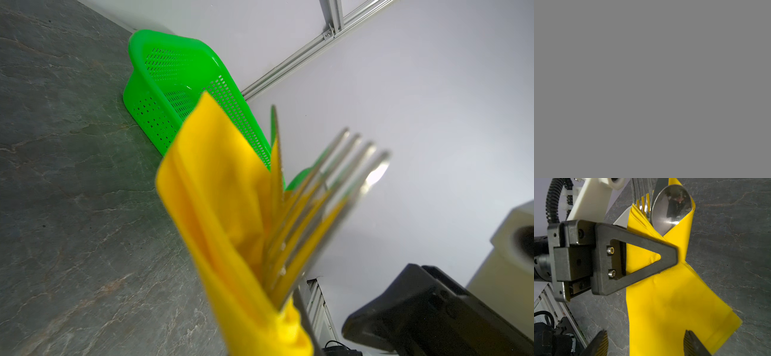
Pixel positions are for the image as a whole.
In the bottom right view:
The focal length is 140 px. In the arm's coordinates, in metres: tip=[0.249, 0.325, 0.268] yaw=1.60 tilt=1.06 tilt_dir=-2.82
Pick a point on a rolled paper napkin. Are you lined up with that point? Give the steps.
Rolled paper napkin: pixel (670, 311)
Spot straight below the gripper: (664, 339)
Offset right in the image ~ 0.009 m
Offset up in the image ~ 0.021 m
Image right, in the arm's axes = (cos(yaw), sin(yaw)) = (cos(1.60), sin(1.60)) = (-0.029, 1.000)
Image up, in the arm's axes = (-sin(yaw), cos(yaw)) = (-1.000, -0.029)
Move = offset right * image right + offset up * image up = 0.009 * (-0.029, 1.000) + 0.021 * (-1.000, -0.029) = (-0.021, 0.008) m
Goal = tip + move = (0.249, 0.325) + (-0.021, 0.008) = (0.228, 0.333) m
Distance to move = sqrt((-0.021)**2 + 0.008**2) = 0.022 m
Lined up (within 0.02 m)? 0.022 >= 0.02, so no
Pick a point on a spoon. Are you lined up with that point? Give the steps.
Spoon: pixel (672, 204)
Spot straight below the gripper: (664, 339)
Offset right in the image ~ 0.032 m
Offset up in the image ~ 0.098 m
Image right, in the arm's axes = (cos(yaw), sin(yaw)) = (cos(1.60), sin(1.60)) = (-0.029, 1.000)
Image up, in the arm's axes = (-sin(yaw), cos(yaw)) = (-1.000, -0.029)
Move = offset right * image right + offset up * image up = 0.032 * (-0.029, 1.000) + 0.098 * (-1.000, -0.029) = (-0.099, 0.029) m
Goal = tip + move = (0.249, 0.325) + (-0.099, 0.029) = (0.150, 0.354) m
Distance to move = sqrt((-0.099)**2 + 0.029**2) = 0.103 m
Lined up (within 0.02 m)? 0.103 >= 0.02, so no
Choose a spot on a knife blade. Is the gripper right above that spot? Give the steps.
Knife blade: pixel (661, 180)
Spot straight below the gripper: (664, 339)
Offset right in the image ~ 0.027 m (measured in the arm's xy plane; from this camera angle, the point appears left of the landing spot)
Offset up in the image ~ 0.121 m
Image right, in the arm's axes = (cos(yaw), sin(yaw)) = (cos(1.60), sin(1.60)) = (-0.029, 1.000)
Image up, in the arm's axes = (-sin(yaw), cos(yaw)) = (-1.000, -0.029)
Move = offset right * image right + offset up * image up = 0.027 * (-0.029, 1.000) + 0.121 * (-1.000, -0.029) = (-0.122, 0.023) m
Goal = tip + move = (0.249, 0.325) + (-0.122, 0.023) = (0.127, 0.348) m
Distance to move = sqrt((-0.122)**2 + 0.023**2) = 0.124 m
Lined up (within 0.02 m)? 0.124 >= 0.02, so no
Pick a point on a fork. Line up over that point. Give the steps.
Fork: pixel (646, 211)
Spot straight below the gripper: (664, 339)
Offset right in the image ~ 0.006 m (measured in the arm's xy plane; from this camera angle, the point appears left of the landing spot)
Offset up in the image ~ 0.101 m
Image right, in the arm's axes = (cos(yaw), sin(yaw)) = (cos(1.60), sin(1.60)) = (-0.029, 1.000)
Image up, in the arm's axes = (-sin(yaw), cos(yaw)) = (-1.000, -0.029)
Move = offset right * image right + offset up * image up = 0.006 * (-0.029, 1.000) + 0.101 * (-1.000, -0.029) = (-0.101, 0.003) m
Goal = tip + move = (0.249, 0.325) + (-0.101, 0.003) = (0.148, 0.328) m
Distance to move = sqrt((-0.101)**2 + 0.003**2) = 0.101 m
Lined up already (within 0.02 m)? 0.101 >= 0.02, so no
